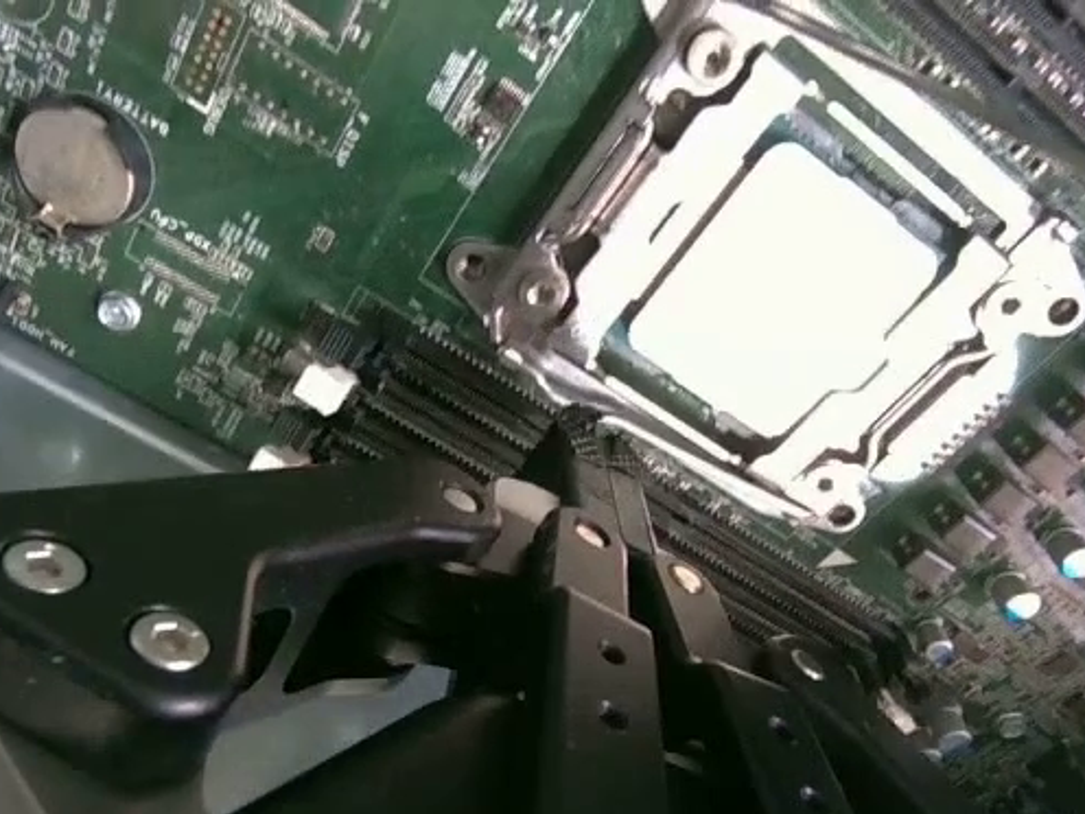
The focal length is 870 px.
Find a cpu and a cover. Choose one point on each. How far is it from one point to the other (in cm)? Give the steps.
Cpu: at (790, 272), depth ≈ 15.0 cm
Cover: at (692, 198), depth ≈ 14.5 cm
Difference in the image plane ≈ 2.1 cm
Depth difference = 15.0 - 14.5 = 0.5 cm
Distance = √(difference in the image plane² + depth difference²) = √(2.1² + 0.5²) = 2.2 cm
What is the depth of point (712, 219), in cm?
14.6
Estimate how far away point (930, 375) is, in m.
0.16
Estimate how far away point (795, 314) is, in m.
0.15
